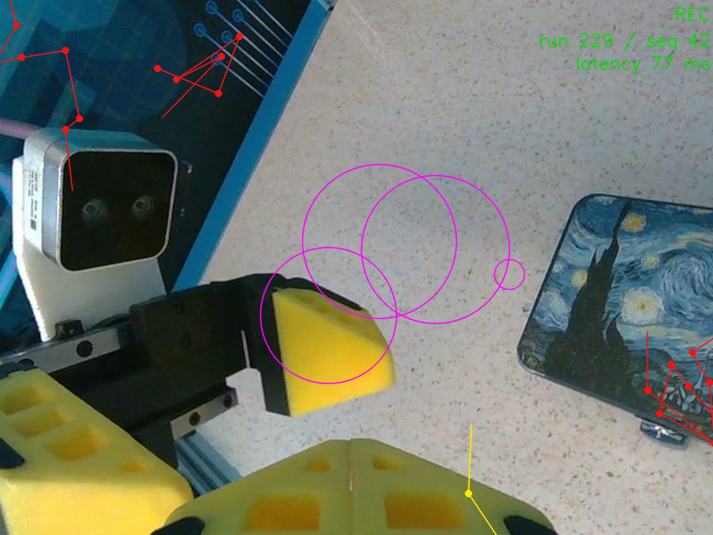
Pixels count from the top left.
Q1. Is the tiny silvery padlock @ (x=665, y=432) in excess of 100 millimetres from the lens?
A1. yes

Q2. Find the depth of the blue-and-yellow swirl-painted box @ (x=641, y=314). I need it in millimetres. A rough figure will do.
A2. 290 millimetres

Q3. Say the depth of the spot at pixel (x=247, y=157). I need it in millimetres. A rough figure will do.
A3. 760 millimetres

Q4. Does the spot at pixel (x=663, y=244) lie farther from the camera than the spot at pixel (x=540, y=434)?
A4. no

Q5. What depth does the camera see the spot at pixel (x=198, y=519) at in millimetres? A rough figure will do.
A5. 62 millimetres

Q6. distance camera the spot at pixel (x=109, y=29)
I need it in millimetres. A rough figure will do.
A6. 616 millimetres

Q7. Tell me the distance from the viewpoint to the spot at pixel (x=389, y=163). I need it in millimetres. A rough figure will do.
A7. 562 millimetres

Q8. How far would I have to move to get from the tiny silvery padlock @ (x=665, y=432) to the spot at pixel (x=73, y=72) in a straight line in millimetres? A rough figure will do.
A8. 709 millimetres

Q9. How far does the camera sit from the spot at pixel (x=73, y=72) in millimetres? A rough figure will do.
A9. 601 millimetres

